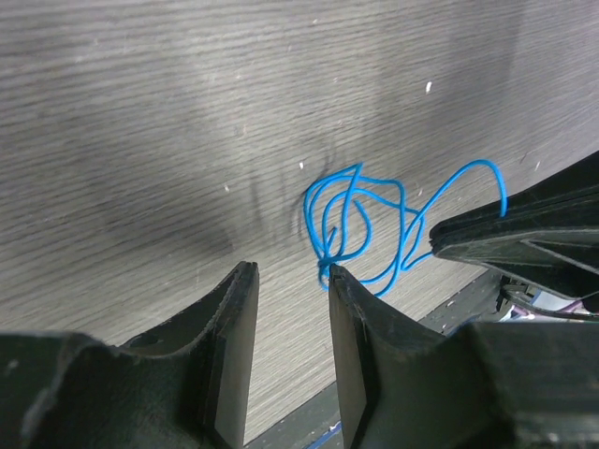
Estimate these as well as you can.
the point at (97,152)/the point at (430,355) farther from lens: the point at (97,152)
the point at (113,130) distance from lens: 4.2 in
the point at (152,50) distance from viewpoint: 4.1 in
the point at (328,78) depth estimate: 5.6 in
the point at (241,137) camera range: 5.2 in
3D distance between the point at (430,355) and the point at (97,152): 4.1 in
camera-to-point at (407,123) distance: 7.2 in
